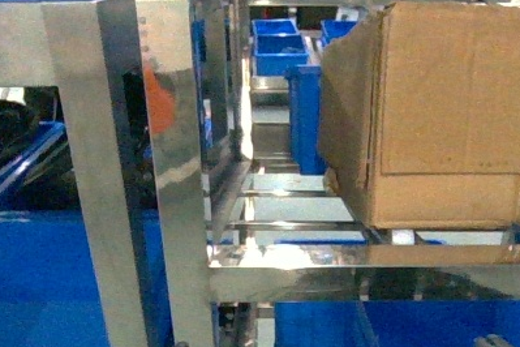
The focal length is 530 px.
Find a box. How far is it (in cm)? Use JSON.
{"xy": [445, 133], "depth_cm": 47.4}
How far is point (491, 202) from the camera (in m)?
0.499
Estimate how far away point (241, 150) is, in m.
1.039
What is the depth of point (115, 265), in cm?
45.9
